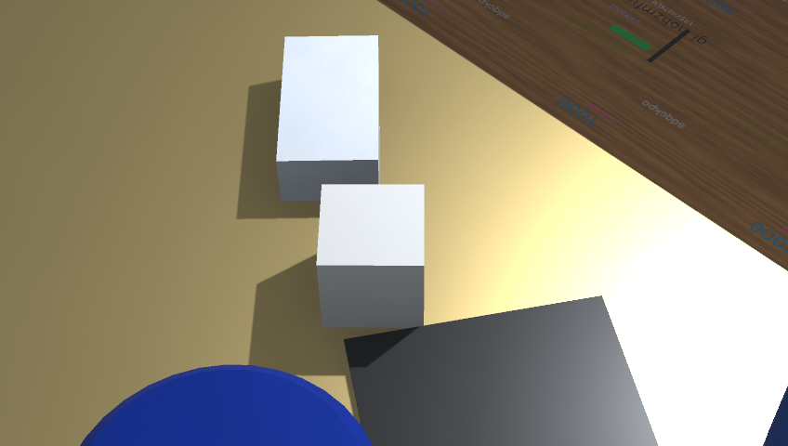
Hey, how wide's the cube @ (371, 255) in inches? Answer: 1.4 inches
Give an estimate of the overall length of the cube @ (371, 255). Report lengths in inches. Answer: 2.0 inches
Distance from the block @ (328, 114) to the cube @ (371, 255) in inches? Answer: 3.2 inches
